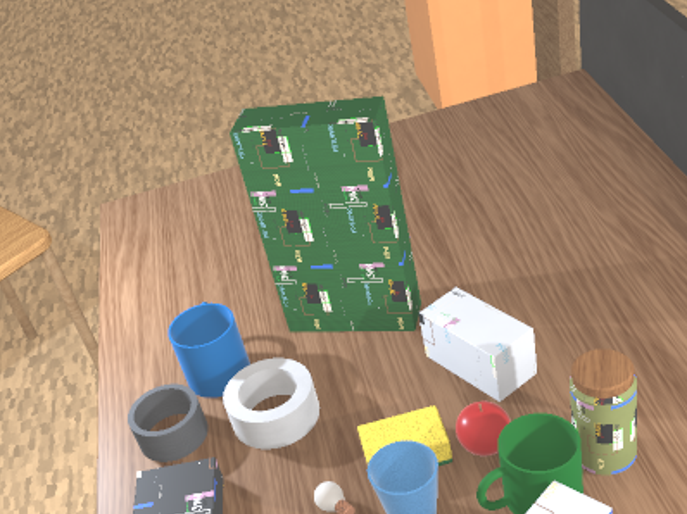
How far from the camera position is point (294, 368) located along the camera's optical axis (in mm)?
1216

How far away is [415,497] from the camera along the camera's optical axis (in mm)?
986

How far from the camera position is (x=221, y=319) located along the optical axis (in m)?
1.299

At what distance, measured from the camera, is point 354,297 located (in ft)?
4.223

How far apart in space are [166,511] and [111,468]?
6.30 inches

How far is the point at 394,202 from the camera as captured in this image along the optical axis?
1.201 m

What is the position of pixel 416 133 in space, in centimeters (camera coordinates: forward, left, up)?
(172.8, -12.8, 21.6)

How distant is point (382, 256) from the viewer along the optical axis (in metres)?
1.235

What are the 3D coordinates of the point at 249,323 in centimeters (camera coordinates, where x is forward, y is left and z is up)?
(138.6, 13.6, -9.6)

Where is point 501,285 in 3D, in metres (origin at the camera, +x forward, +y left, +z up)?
(1.345, -0.218, -0.040)

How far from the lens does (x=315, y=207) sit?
1.210m

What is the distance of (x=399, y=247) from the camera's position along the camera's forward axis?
4.010 feet

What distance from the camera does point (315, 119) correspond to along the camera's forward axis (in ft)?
3.767
